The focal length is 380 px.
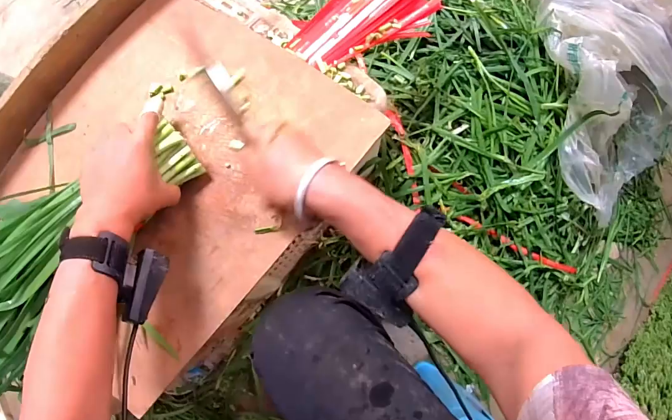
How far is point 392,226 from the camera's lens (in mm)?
274

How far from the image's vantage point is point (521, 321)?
229 millimetres

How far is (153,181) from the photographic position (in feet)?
1.039

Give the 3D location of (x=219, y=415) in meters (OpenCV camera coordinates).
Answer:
(-0.227, 0.415, 0.667)

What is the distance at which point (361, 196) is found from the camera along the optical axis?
281 millimetres

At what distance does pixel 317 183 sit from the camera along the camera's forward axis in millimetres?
290

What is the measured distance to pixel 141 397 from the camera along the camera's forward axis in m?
0.351

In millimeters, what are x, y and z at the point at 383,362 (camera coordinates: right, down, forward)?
(49, 143, 341)

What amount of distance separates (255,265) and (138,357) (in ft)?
0.562

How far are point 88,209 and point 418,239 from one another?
0.263 metres

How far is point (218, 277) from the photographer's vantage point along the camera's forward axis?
376 mm

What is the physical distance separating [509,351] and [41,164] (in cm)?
55.3

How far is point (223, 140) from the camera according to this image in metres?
0.406

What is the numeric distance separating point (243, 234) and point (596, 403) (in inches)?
13.65

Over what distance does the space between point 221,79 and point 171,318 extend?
0.279 m

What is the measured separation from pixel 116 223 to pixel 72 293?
6.9 cm

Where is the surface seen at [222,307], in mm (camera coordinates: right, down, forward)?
(-116, 100, 372)

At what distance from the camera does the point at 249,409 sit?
0.675 metres
